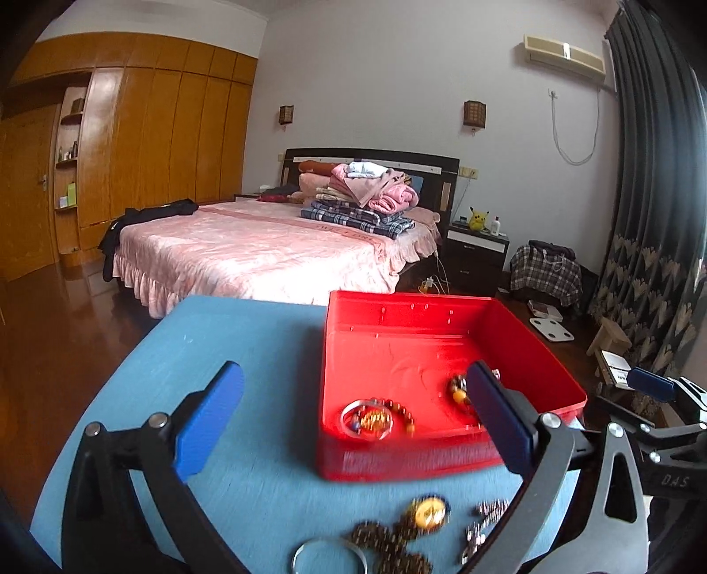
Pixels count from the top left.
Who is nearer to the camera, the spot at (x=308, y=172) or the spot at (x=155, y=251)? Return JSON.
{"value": "spot at (x=155, y=251)"}

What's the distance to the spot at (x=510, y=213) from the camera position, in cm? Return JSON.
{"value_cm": 201}

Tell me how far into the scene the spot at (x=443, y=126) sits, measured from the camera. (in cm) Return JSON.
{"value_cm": 205}

